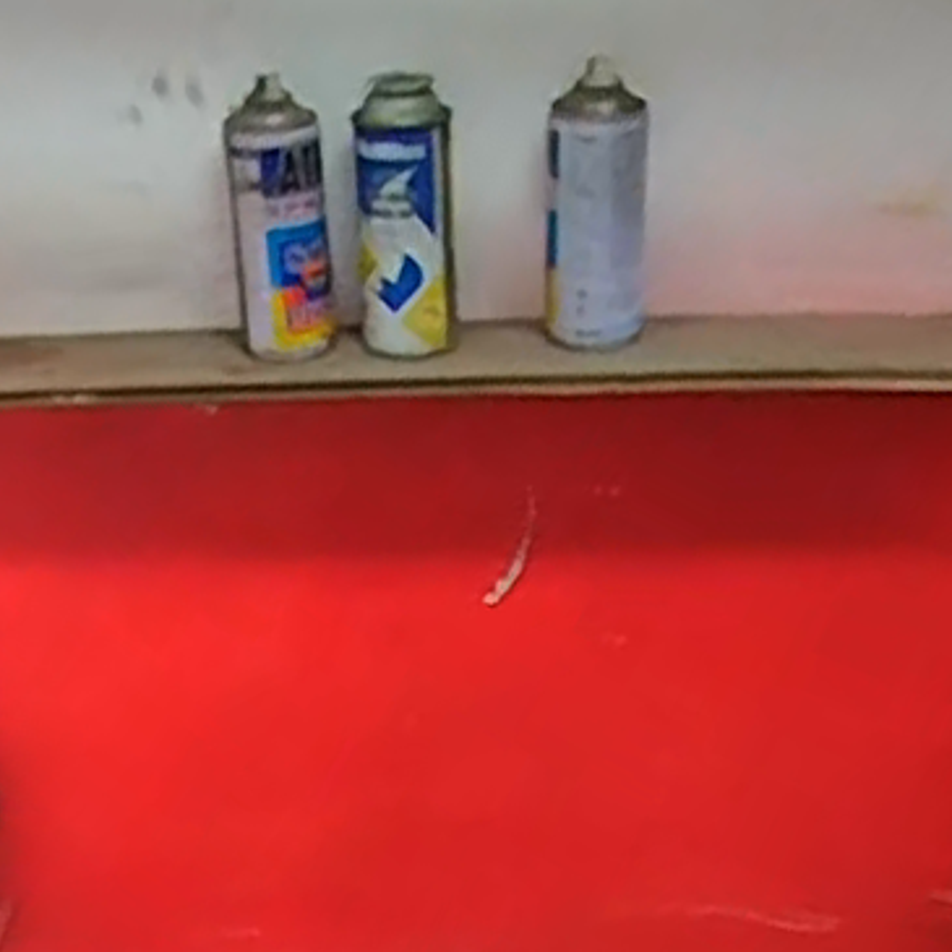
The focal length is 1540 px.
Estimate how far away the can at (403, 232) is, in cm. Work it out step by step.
Endpoints: (400, 72), (409, 358)
True size ≈ 19.1 cm
Size in the image = √((409 − 400)² + (358 − 72)²) = 286 px
Depth = focal length × true size / size in the image = 1540 × 19.1 / 286 = 102.8 cm
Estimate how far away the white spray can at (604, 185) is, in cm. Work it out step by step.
Endpoints: (599, 55), (593, 350)
True size ≈ 19.7 cm
Size in the image = √((599 − 593)² + (350 − 55)²) = 295 px
Depth = focal length × true size / size in the image = 1540 × 19.7 / 295 = 102.8 cm
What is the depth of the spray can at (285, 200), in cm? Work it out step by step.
Endpoints: (268, 73), (294, 360)
True size ≈ 19.4 cm
Size in the image = √((294 − 268)² + (360 − 73)²) = 288 px
Depth = focal length × true size / size in the image = 1540 × 19.4 / 288 = 103.7 cm
